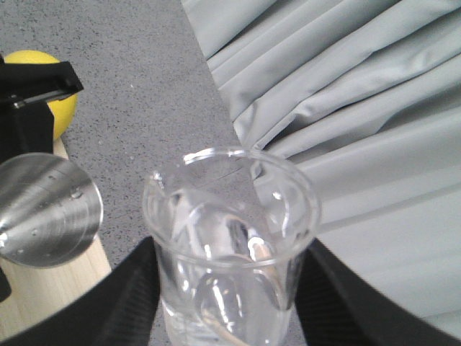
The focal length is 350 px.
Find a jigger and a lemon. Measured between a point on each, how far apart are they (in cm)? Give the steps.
Jigger: at (50, 198), depth ~ 14.4 cm
Lemon: at (63, 108), depth ~ 27.8 cm
Offset across the image ~ 8.3 cm
Depth offset = 27.8 - 14.4 = 13.4 cm
Total distance = sqrt(offset across the image**2 + depth offset**2) = sqrt(8.3**2 + 13.4**2) = 15.8 cm
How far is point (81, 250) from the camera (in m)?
0.138
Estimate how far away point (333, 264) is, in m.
0.094
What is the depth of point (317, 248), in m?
0.104
